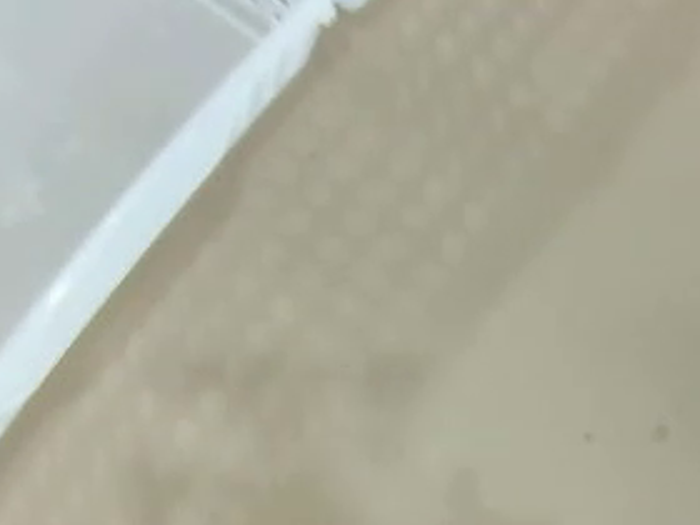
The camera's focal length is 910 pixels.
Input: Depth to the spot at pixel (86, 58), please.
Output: Around 269 mm.
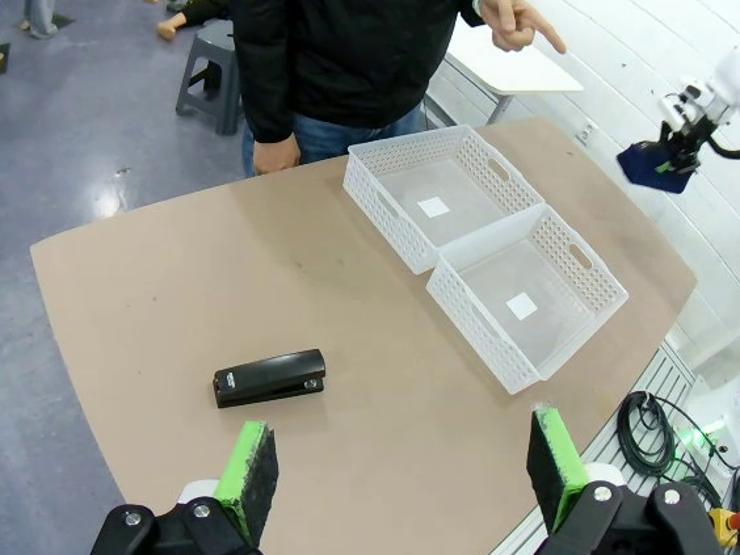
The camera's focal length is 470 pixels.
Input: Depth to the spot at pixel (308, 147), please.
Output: Around 822 mm.
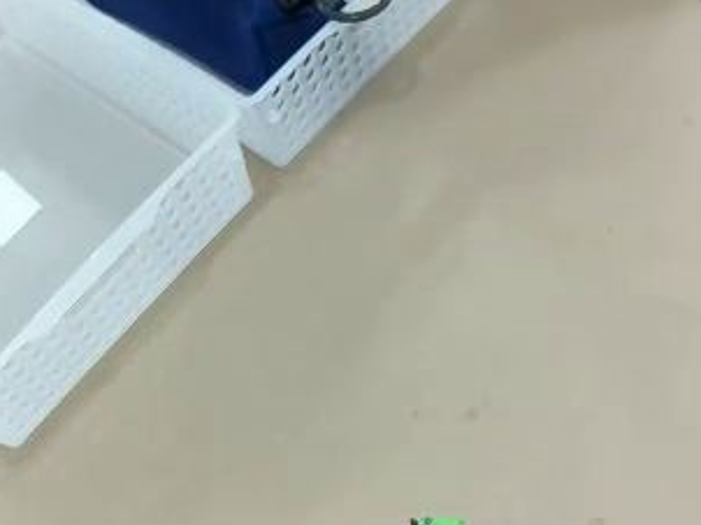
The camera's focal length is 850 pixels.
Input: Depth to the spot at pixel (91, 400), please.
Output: Around 435 mm.
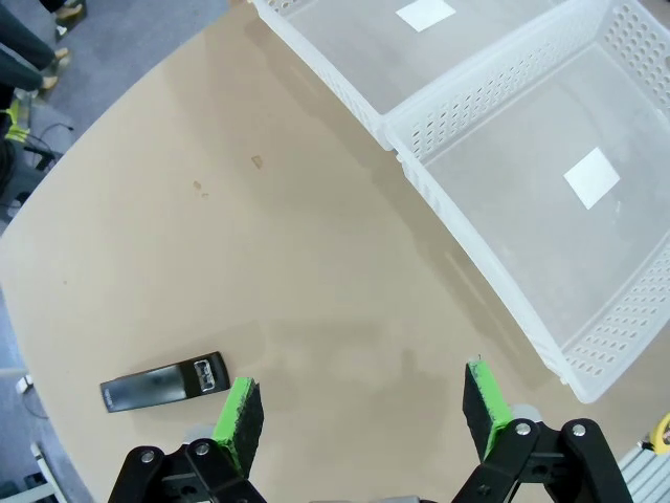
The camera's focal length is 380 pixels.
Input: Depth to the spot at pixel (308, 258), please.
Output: Around 302 mm.
